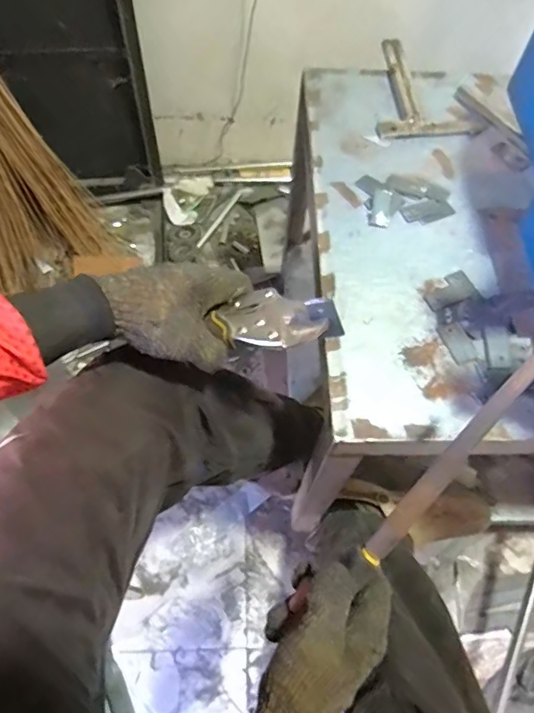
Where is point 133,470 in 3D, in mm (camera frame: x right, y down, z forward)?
(-112, 95, 422)

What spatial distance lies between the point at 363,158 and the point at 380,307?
0.797 ft

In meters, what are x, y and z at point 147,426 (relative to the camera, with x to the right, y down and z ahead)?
(-0.101, 0.059, 0.426)

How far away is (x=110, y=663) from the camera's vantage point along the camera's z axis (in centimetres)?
51.0

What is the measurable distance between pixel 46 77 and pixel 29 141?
144mm

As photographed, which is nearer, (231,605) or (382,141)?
(382,141)

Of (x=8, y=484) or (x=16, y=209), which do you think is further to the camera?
(x=16, y=209)

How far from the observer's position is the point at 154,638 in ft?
2.783

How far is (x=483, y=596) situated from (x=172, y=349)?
2.650 feet

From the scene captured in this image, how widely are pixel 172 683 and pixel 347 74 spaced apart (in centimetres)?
99.7

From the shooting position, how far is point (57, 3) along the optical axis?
2.995 ft

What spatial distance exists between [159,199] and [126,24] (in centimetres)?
39.1

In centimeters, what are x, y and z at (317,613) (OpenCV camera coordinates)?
(3.6, 18.3, 35.7)

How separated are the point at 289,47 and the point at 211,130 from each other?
0.272 meters

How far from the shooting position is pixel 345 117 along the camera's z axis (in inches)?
28.05

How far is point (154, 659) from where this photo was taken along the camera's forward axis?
0.833 m

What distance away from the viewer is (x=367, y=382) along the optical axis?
520 millimetres

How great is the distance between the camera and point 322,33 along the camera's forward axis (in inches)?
42.96

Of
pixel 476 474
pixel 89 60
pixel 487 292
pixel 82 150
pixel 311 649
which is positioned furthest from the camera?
pixel 82 150

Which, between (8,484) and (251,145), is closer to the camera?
(8,484)

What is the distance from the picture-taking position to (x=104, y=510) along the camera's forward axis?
1.349 ft

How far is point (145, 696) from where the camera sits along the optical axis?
805 mm

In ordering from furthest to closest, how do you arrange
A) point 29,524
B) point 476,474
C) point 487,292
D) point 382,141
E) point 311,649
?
point 476,474
point 382,141
point 487,292
point 29,524
point 311,649
